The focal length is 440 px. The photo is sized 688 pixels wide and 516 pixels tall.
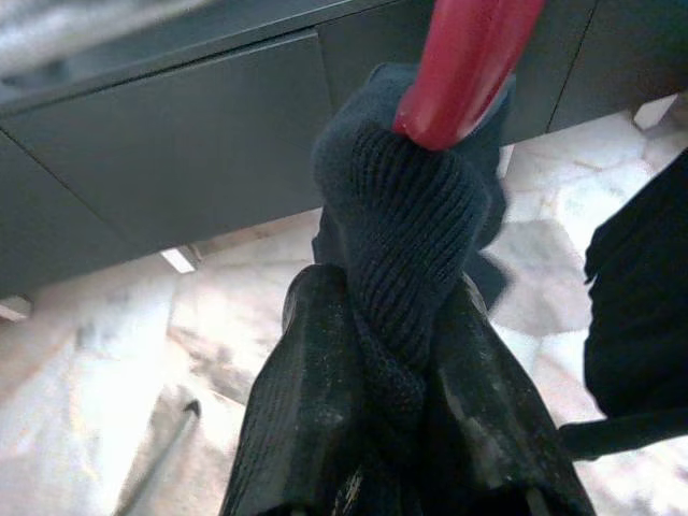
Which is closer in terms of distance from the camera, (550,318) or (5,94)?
(5,94)

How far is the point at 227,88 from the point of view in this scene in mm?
503

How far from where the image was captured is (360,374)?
0.189 ft

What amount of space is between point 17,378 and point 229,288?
49.0 cm

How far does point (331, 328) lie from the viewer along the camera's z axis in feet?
0.20

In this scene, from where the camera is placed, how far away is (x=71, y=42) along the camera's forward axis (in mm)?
506

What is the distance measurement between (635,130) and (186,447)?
1169mm

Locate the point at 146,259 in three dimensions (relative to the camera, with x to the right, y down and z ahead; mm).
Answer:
(-470, 18, 1017)

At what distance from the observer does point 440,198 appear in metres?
0.06

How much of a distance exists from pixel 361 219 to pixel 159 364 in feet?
3.12

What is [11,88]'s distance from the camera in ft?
1.60

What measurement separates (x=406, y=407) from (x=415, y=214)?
28mm

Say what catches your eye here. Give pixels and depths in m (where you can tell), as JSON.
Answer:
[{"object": "dark knit garment", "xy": [414, 215], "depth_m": 0.064}, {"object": "red hanger", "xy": [463, 66]}]

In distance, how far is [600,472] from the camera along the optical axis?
2.282 ft

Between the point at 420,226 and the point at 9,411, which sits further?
the point at 9,411

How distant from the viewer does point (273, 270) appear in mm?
958

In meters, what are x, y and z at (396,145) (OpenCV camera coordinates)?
(0.007, -0.015, 0.063)

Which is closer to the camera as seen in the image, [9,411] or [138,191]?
[138,191]
